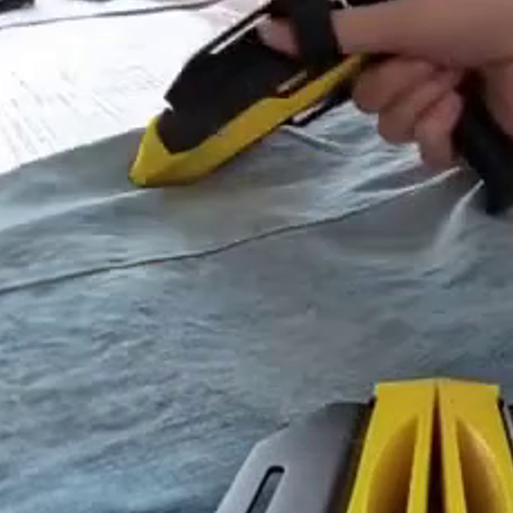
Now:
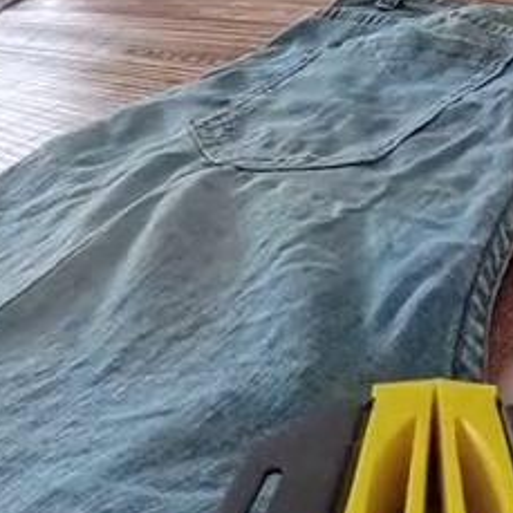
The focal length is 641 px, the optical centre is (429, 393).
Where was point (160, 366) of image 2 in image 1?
out of view
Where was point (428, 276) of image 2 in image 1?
out of view
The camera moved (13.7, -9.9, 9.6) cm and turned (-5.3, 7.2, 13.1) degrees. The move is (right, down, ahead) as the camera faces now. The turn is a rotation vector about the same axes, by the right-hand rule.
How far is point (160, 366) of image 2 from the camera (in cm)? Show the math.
Same point in image 1: out of view, so can't triangulate
Depth: about 32.6 cm
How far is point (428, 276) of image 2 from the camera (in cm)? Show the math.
Same point in image 1: out of view, so can't triangulate
Depth: about 36.9 cm
